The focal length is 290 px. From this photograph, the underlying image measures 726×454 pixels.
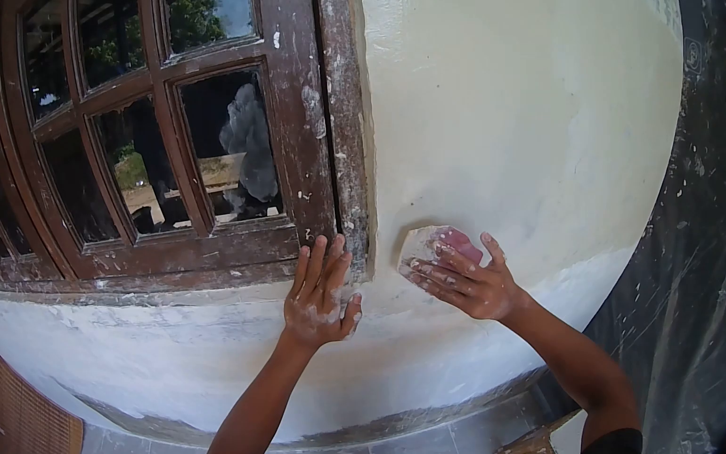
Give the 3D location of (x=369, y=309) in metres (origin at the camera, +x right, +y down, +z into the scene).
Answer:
(0.011, 0.131, 0.448)

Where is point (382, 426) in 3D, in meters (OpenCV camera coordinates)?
(0.092, 0.771, 0.925)

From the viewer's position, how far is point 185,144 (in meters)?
0.284

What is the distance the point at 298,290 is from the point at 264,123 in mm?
214

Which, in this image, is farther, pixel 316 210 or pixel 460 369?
pixel 460 369

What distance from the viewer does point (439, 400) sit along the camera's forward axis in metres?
0.847

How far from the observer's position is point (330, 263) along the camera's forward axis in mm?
350

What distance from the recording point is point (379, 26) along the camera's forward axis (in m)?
0.226

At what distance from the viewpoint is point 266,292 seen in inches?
15.85

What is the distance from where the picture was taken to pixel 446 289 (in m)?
0.344

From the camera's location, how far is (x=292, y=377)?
0.356m

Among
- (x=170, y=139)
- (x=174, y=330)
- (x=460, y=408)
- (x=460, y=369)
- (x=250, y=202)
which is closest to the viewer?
(x=170, y=139)

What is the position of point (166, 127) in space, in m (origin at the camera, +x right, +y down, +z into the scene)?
(-0.223, -0.113, 0.260)

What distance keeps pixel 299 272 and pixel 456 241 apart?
201 mm

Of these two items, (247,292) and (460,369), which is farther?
(460,369)

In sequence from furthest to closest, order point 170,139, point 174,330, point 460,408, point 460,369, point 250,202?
point 460,408, point 460,369, point 174,330, point 250,202, point 170,139

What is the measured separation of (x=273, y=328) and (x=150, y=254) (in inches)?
8.93

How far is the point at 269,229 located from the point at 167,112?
0.655ft

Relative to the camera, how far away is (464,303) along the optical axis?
1.102 ft

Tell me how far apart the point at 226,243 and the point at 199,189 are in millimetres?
84

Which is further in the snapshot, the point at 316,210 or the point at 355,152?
the point at 316,210

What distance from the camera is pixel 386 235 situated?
14.46 inches

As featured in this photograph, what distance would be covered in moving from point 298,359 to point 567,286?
631 millimetres
